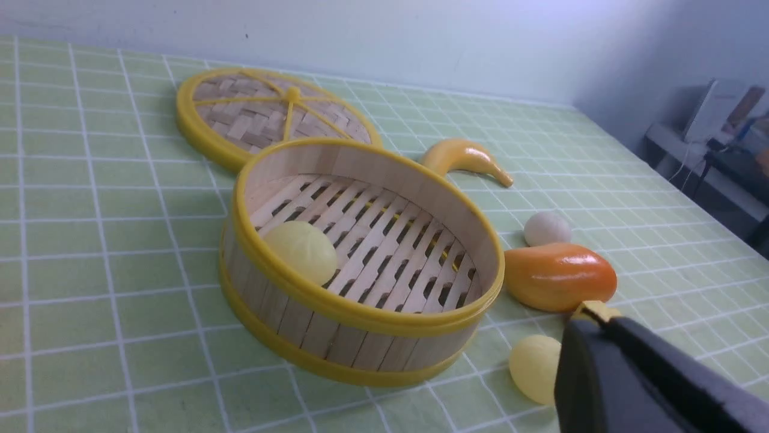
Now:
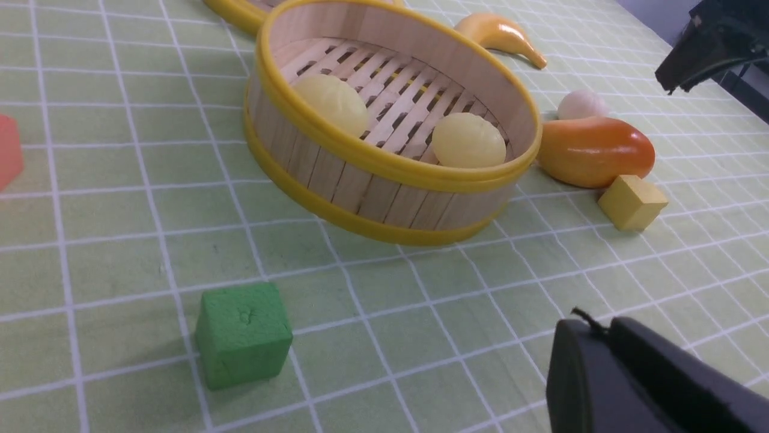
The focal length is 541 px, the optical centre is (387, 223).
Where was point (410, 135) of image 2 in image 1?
[379, 270]
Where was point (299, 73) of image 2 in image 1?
[274, 213]
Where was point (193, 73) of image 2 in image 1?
[172, 215]
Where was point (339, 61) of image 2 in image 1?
[313, 197]
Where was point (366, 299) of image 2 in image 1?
out of view
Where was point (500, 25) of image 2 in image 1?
[467, 149]
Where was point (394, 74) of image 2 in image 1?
[368, 204]
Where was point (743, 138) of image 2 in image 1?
[706, 246]
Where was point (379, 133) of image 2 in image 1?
[350, 270]
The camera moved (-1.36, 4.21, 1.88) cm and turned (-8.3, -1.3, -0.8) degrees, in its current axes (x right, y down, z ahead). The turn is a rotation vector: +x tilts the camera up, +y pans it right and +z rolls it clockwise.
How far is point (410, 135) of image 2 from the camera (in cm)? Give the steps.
In image 1: (379, 270)
Lens distortion: small
Without the rotation = (379, 270) rotated by (8.3, 1.3, 0.8) degrees = (391, 191)
Shift in y = 191 - 135 = 56 px
Pixels from centre = 191 - 223 = -32 px
Depth = (focal length * move down - pixels from centre * move ahead) / shift = (541 * 4.21 - (-32) * 1.88) / 56 = (2277.61 - (-60.16)) / 56 = 2337.77 / 56 = 41.7 cm
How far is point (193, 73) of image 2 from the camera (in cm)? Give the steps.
In image 1: (172, 215)
Lens distortion: small
Without the rotation = (172, 215) rotated by (8.3, 1.3, 0.8) degrees = (184, 133)
Shift in y = 133 - 73 = 60 px
Pixels from centre = 133 - 223 = -90 px
Depth = (focal length * move down - pixels from centre * move ahead) / shift = (541 * 4.21 - (-90) * 1.88) / 60 = (2277.61 - (-169.2)) / 60 = 2446.81 / 60 = 40.8 cm
